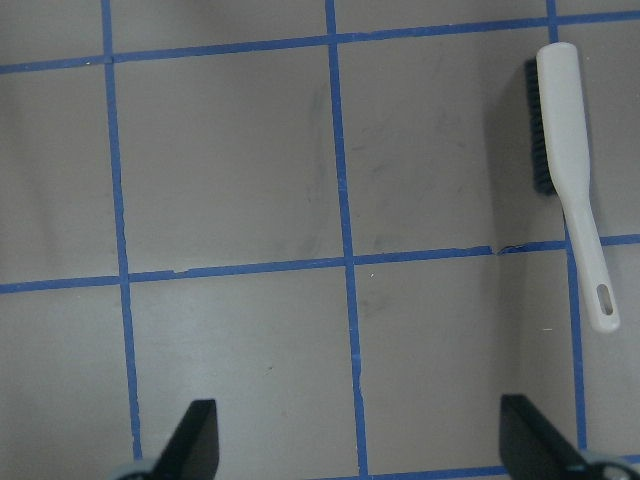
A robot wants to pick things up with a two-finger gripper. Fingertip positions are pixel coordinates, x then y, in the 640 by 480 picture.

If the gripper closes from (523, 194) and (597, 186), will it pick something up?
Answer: Yes

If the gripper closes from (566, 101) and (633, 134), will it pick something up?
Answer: No

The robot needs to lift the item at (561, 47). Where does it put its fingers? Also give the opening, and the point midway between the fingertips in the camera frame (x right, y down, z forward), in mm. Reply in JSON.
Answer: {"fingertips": [[525, 189], [595, 176]], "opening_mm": 74, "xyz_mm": [242, -56, 476]}

